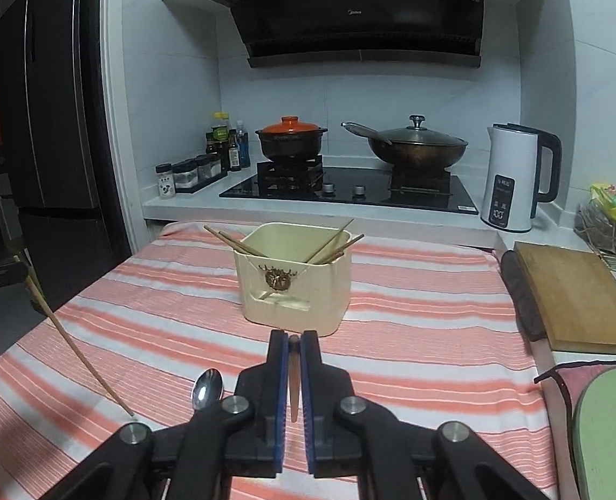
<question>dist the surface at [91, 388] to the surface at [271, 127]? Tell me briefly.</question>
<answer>About 0.927 m apart.</answer>
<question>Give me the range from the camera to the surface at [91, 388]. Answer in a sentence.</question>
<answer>It's 0.375 m away.</answer>
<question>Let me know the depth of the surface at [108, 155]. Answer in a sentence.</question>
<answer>It's 0.854 m away.</answer>
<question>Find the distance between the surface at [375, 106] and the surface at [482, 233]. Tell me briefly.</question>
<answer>~0.729 m</answer>
